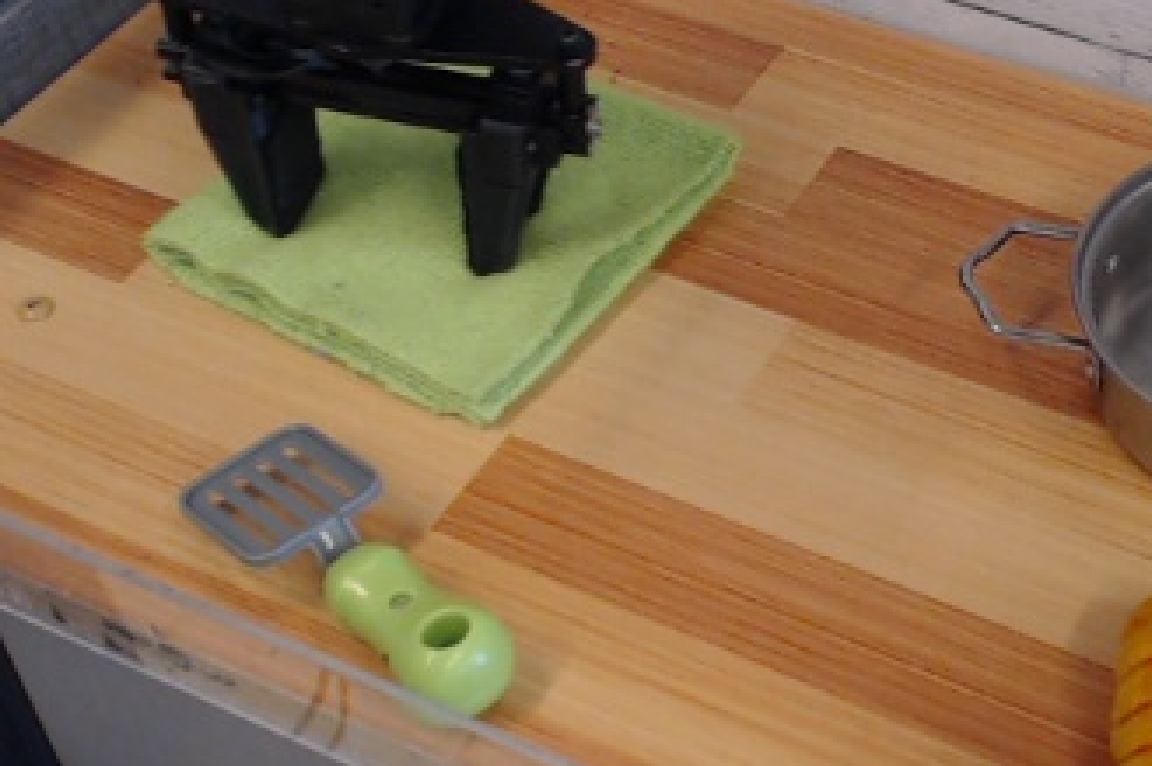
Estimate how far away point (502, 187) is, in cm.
47.4
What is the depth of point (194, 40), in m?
0.481
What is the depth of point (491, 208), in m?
0.481
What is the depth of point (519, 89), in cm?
46.6
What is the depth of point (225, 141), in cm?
48.5
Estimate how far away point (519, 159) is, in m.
0.468
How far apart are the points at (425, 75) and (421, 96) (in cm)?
0.7
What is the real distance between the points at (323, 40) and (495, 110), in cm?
3.9
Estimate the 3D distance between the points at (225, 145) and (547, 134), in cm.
7.7
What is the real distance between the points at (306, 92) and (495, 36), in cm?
5.1
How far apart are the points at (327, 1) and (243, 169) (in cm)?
6.0
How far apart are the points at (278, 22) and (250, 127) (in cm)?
3.0
